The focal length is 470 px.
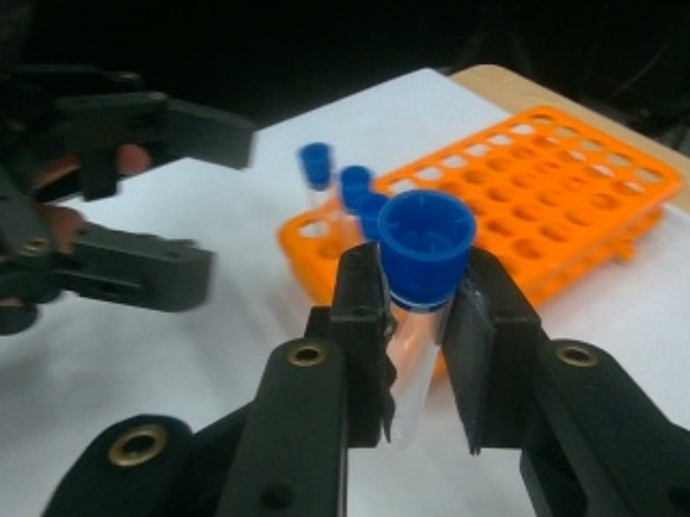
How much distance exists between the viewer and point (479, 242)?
0.880 feet

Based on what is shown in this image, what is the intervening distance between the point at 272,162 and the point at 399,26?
3.585 feet

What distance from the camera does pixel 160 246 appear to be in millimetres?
144

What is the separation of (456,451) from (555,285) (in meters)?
0.115

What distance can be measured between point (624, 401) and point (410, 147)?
1.256ft

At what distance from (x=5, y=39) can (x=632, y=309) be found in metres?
0.341

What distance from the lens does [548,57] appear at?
1.348m

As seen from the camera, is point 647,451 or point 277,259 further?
point 277,259

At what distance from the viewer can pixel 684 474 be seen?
0.149 ft

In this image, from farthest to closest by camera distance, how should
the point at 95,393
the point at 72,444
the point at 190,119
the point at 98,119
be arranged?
the point at 95,393, the point at 72,444, the point at 190,119, the point at 98,119

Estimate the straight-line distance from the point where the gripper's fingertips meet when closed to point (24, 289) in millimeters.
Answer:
115

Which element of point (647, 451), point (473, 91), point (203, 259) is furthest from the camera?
point (473, 91)

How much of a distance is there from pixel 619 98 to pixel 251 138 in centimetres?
145.2

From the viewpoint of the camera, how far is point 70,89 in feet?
0.700

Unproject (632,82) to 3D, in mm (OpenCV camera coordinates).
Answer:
(819, -500, 1283)

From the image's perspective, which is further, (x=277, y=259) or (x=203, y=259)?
(x=277, y=259)

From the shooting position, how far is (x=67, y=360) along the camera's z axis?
0.296 m

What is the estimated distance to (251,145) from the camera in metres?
0.228

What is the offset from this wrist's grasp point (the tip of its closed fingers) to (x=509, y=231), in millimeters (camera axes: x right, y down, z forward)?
(84, -22, 163)

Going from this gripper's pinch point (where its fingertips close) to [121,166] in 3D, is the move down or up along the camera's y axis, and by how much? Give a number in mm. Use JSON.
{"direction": "up", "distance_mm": 48}

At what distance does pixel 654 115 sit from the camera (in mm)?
1383

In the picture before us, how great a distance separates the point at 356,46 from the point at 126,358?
114.7 centimetres

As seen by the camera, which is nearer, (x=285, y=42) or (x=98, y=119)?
(x=98, y=119)

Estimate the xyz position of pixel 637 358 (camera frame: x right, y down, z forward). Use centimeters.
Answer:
(16.7, 5.7, 25.9)

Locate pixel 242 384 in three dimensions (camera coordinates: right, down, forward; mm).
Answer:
(-59, 73, 273)

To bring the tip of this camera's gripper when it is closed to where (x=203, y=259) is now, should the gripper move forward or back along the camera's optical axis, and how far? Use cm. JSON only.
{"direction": "forward", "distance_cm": 3.2}

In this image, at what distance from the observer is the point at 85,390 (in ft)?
0.920
